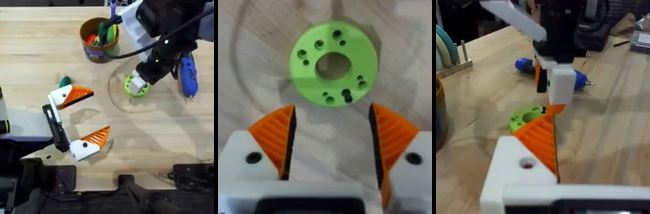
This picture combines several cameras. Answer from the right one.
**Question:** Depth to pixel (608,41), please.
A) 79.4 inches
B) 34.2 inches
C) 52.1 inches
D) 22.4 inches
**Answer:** B

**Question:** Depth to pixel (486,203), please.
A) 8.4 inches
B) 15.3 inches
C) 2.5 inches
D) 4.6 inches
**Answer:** D

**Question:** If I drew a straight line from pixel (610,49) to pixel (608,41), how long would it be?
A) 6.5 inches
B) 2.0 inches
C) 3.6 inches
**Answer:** C

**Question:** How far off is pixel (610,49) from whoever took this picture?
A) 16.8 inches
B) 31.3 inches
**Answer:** B

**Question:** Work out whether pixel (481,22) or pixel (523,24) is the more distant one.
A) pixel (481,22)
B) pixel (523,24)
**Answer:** A

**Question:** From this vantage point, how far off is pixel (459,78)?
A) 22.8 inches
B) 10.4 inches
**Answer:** A

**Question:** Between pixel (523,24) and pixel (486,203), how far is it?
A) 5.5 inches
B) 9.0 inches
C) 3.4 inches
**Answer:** B

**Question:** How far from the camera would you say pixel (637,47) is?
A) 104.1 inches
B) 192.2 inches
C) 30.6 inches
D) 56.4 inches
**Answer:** C

